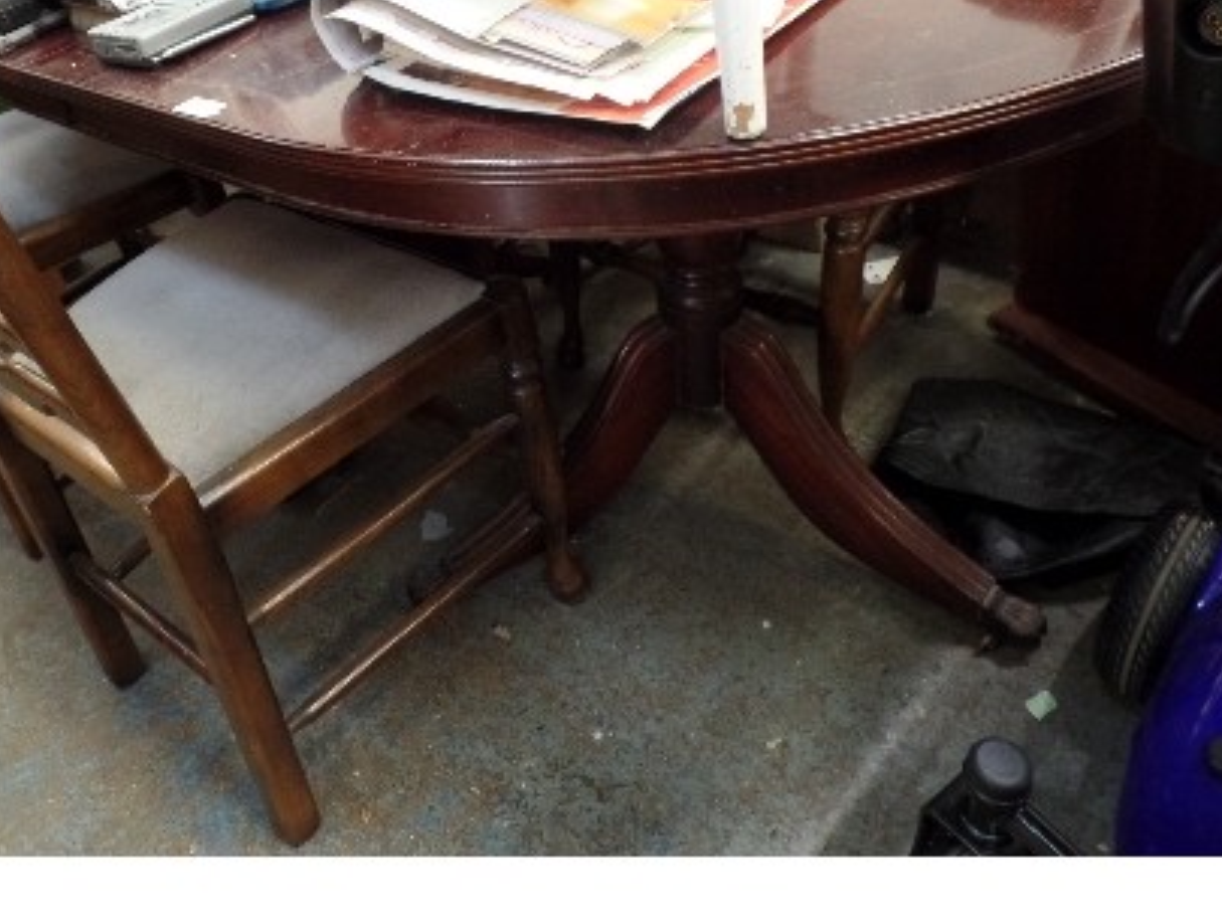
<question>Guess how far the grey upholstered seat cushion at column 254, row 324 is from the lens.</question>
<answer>Approx. 47.4 in.</answer>
